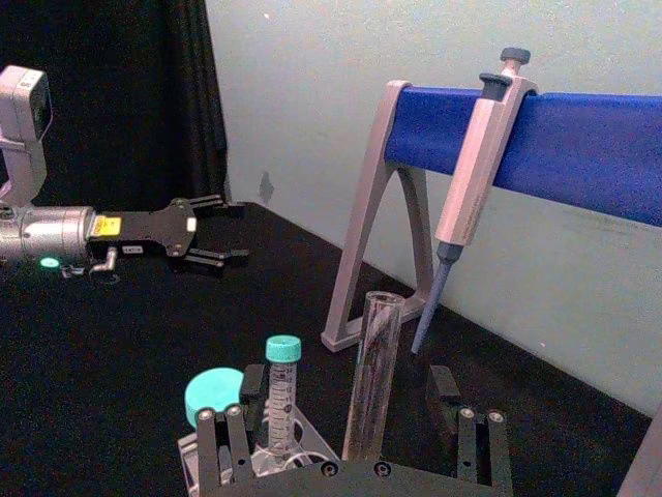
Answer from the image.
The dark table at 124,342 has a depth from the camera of 0.449 meters.
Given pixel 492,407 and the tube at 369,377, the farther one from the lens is pixel 492,407.
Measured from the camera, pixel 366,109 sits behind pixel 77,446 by 0.253 meters.
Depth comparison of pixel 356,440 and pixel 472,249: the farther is pixel 472,249.
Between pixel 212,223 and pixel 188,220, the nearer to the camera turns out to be pixel 188,220.
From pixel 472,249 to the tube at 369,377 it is 0.339 meters.
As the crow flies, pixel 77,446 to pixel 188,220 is 0.219 meters.
